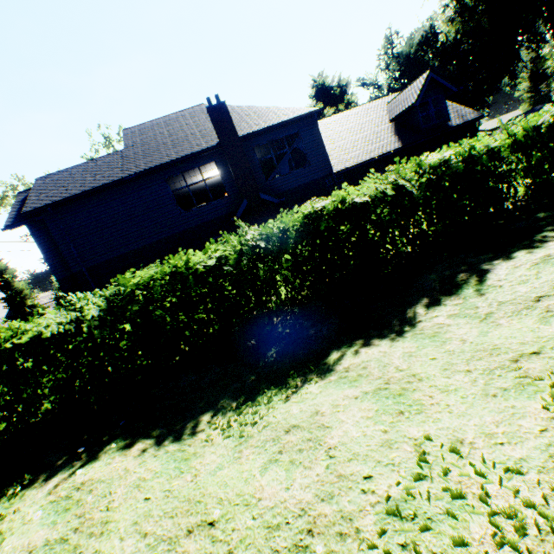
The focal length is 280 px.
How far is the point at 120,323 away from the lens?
19.6 feet

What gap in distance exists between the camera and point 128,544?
9.18 ft

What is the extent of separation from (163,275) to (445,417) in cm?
551

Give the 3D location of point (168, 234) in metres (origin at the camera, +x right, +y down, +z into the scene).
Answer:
(-5.87, -2.31, 14.96)

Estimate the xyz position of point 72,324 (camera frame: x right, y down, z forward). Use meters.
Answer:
(-4.02, 0.93, 5.44)

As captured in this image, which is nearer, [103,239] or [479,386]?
[479,386]

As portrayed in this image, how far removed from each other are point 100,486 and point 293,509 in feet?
9.04

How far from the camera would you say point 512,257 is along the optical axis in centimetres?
520

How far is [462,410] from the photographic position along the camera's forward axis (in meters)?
2.86

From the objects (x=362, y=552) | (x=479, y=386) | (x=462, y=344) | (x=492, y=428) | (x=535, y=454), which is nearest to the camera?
(x=362, y=552)

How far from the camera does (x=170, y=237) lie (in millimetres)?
15000

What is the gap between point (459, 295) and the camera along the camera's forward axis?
4945 millimetres

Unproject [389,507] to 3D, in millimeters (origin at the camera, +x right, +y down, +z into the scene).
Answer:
(890, 1832, 2199)

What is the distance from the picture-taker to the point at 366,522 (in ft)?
7.13

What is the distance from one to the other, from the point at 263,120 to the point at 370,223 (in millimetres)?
11954

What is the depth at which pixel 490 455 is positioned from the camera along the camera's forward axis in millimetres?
2334

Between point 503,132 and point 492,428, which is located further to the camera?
point 503,132

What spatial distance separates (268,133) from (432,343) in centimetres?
1455

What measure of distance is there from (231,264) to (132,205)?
1122 cm

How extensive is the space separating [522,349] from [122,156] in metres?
18.8

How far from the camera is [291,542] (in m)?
2.28

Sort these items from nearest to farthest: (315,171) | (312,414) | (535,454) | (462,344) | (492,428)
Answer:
(535,454)
(492,428)
(312,414)
(462,344)
(315,171)

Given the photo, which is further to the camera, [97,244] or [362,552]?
[97,244]
